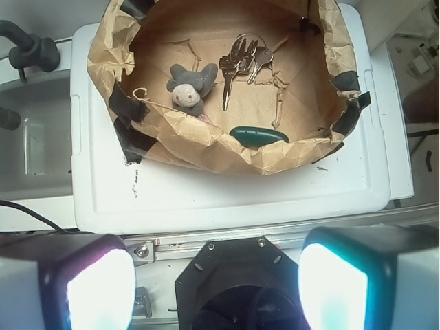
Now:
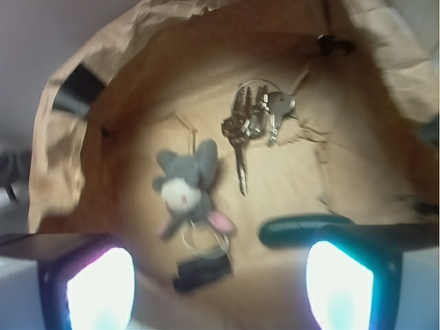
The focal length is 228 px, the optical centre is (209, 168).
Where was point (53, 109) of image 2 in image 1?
[120, 8]
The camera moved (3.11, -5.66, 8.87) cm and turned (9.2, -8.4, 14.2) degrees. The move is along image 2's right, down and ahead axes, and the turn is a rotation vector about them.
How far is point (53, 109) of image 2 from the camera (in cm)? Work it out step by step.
In image 1: (120, 8)
Lens distortion: too large to triangulate
Depth by eye ≈ 16.7 cm
